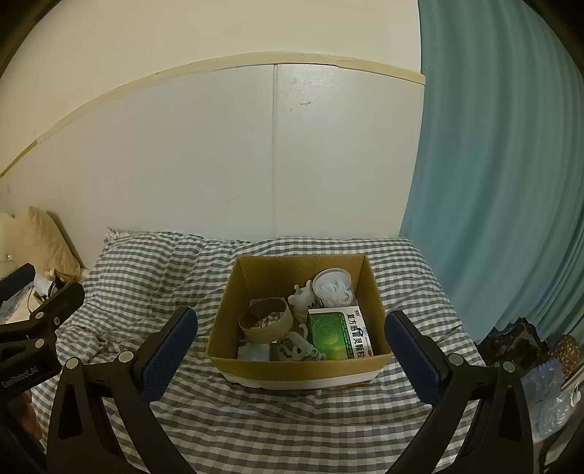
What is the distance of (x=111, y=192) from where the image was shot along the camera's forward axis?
0.49m

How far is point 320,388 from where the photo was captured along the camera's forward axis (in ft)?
0.87

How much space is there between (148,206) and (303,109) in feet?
1.52

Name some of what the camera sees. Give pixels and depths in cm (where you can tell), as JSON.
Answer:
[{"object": "grey checked bed cover", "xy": [153, 270], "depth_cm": 44.5}, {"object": "round tan container", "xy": [266, 321]}, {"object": "grey-green clip", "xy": [294, 348], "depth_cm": 27.8}, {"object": "small white figurine", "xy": [303, 297], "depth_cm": 34.6}, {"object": "brown cardboard box", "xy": [256, 368], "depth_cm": 22.1}, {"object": "green medicine box", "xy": [334, 334], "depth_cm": 26.8}]

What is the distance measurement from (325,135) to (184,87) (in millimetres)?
329

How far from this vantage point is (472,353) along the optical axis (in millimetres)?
254

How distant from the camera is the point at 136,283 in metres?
0.41

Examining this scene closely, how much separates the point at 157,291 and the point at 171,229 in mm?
196

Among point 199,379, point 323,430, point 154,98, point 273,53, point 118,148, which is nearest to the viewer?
point 323,430

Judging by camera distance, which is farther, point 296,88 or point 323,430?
point 296,88

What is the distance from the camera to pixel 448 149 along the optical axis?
17.92 inches

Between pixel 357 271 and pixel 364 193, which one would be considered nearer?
pixel 357 271

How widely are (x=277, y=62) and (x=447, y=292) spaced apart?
931 millimetres

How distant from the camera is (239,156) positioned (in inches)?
17.88

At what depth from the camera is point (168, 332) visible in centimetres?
7.9

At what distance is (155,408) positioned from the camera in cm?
18.4

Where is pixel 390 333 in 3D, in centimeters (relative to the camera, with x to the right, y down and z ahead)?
(4.7, 4.3, 9.5)

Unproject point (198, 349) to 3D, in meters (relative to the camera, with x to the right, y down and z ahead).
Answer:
(-0.166, 0.184, 0.339)
